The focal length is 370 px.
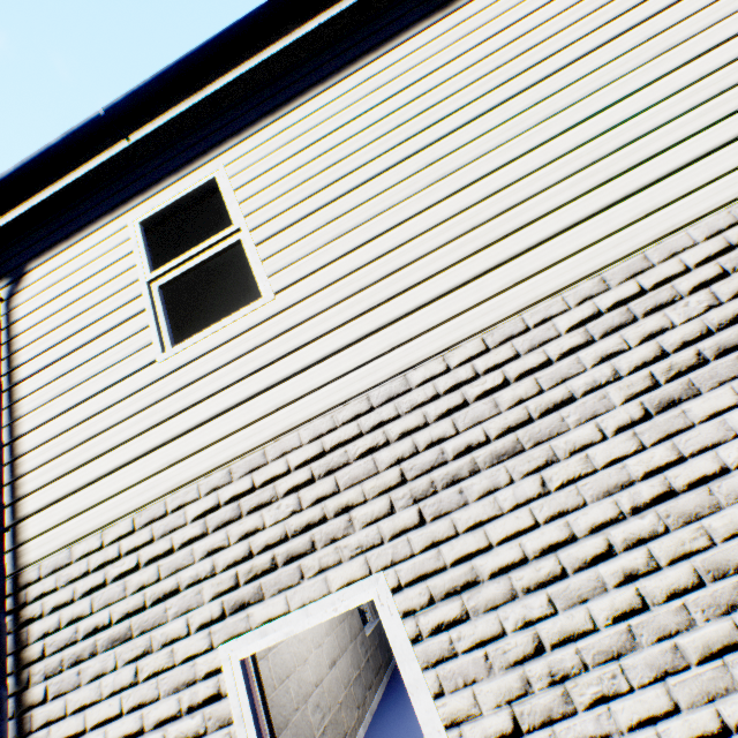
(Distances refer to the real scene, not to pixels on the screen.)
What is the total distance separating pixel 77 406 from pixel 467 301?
3.04 m

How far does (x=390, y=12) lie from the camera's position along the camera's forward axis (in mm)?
3355

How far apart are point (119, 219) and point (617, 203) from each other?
4.06 meters

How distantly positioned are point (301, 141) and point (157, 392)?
237 centimetres

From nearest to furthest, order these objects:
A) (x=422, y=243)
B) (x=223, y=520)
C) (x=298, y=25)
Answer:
(x=223, y=520)
(x=422, y=243)
(x=298, y=25)

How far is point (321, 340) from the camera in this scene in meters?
2.50

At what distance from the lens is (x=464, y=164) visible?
2.64m

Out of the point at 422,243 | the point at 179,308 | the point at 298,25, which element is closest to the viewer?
the point at 422,243

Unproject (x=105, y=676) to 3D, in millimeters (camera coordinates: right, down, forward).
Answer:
(-1565, 1825, 2191)

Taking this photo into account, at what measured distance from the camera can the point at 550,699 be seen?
64.7 inches

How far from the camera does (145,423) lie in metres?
2.67

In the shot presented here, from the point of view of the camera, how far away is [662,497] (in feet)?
5.78

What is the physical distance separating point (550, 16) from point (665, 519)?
3.60 metres

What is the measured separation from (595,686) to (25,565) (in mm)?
3513

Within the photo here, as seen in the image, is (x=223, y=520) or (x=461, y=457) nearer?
(x=461, y=457)

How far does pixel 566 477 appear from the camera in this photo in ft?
6.19

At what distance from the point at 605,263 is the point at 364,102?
2344 mm

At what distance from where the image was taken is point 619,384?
1.95 meters

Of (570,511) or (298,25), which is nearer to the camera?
(570,511)

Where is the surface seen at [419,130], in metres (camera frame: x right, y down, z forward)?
(0.39, -1.83, 2.84)

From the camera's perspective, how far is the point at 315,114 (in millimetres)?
3199

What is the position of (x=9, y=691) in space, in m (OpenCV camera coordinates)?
(-2.26, 2.02, 2.32)
